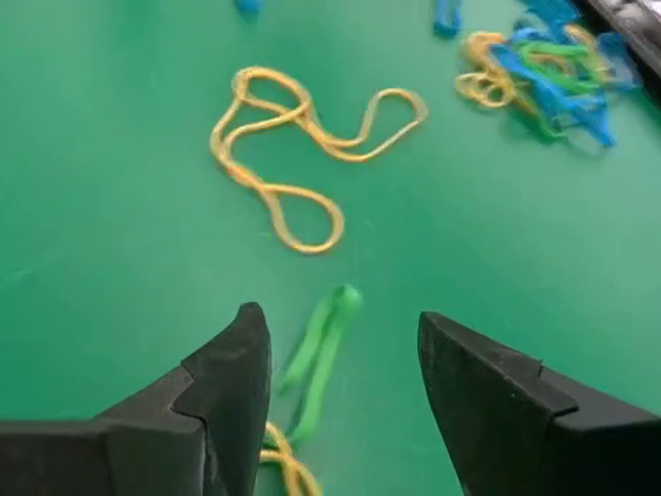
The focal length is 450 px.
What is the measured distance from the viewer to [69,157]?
19.8cm

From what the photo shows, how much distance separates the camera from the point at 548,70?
33.8 centimetres

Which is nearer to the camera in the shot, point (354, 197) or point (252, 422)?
point (252, 422)

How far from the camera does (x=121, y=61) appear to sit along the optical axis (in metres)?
0.24

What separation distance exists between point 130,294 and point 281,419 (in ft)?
0.25

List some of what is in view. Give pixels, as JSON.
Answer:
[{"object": "green band", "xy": [316, 346]}]

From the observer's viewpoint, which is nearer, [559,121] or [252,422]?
[252,422]

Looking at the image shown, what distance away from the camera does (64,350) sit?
0.16 meters

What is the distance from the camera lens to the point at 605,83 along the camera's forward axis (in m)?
0.38

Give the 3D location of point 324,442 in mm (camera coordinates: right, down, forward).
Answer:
(-3, 73, 167)

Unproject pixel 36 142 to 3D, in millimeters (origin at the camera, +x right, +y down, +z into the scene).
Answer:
(-135, -48, 196)

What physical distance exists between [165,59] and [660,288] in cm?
31.5

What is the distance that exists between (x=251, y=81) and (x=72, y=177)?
0.12m

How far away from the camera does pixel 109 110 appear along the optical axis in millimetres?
218

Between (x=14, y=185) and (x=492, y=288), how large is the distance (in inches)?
8.97

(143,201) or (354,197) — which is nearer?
(143,201)

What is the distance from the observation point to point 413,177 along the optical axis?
25.7 cm

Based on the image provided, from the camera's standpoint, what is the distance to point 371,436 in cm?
17.4
